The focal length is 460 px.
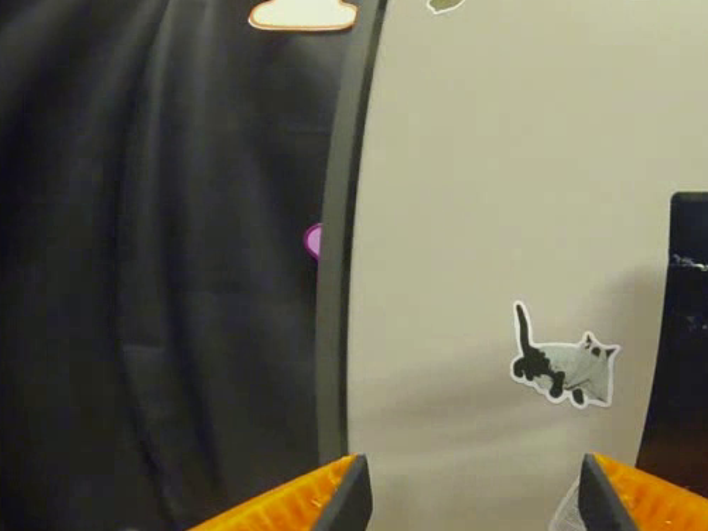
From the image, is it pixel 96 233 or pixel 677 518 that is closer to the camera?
pixel 677 518

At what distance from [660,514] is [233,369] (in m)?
0.676

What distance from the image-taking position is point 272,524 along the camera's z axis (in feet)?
0.320

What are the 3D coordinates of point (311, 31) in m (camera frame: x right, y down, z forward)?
(-0.089, -0.400, 0.610)

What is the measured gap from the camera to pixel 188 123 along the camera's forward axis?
64.7 cm

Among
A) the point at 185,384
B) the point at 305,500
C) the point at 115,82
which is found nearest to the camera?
the point at 305,500

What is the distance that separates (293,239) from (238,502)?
562 millimetres

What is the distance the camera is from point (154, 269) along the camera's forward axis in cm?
64.2

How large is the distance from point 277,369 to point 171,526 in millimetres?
377

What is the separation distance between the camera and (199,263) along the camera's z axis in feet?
2.196

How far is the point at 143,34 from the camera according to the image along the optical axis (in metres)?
0.572

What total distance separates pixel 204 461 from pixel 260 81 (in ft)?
2.292

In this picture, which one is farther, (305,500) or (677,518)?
(305,500)

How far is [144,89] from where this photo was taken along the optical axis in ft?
1.983

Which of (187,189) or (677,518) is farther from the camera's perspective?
(187,189)

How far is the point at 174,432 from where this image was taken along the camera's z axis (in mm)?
650

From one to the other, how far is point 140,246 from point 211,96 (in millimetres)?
274

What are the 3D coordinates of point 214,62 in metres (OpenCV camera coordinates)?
(-0.245, -0.356, 0.636)

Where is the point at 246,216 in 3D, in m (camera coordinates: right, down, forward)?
(-0.164, -0.081, 0.662)

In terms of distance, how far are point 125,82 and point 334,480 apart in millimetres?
676

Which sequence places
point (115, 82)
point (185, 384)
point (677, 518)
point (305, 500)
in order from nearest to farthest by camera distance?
1. point (677, 518)
2. point (305, 500)
3. point (115, 82)
4. point (185, 384)

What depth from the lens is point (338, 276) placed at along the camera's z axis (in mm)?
289

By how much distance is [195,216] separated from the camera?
0.662 meters
